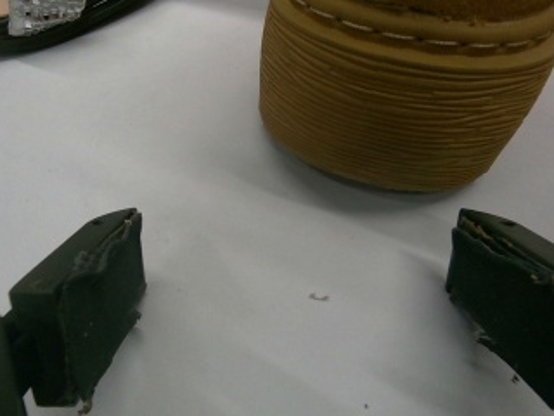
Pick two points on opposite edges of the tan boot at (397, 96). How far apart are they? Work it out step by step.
Actual size ≈ 7.5 cm
Opposite edges: (260, 96), (537, 96)
Apparent size = 537 - 260 = 277 px
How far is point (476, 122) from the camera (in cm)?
9.3
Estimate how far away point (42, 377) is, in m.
0.062
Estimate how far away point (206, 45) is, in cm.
17.5
